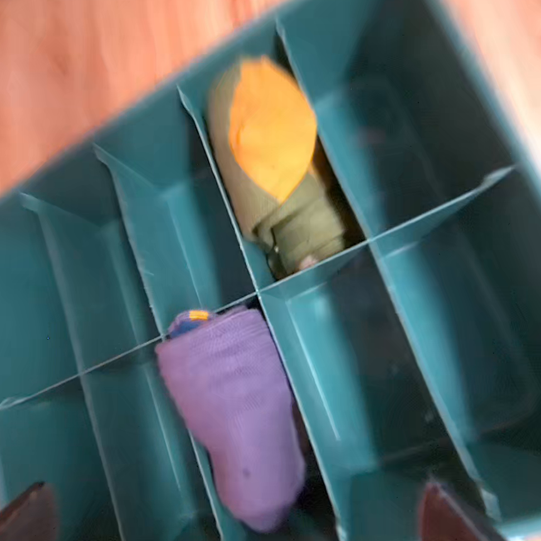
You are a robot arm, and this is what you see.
[request] After a 0.12 metres push forward along its pointing axis, is the end effector still shy of the purple sock @ column 234, row 417?
[a] Yes
[b] No
[reply] b
[request] Estimate how far the purple sock @ column 234, row 417 sits to the left or right of the gripper tips. [m]
[reply] 0.002 metres to the right.
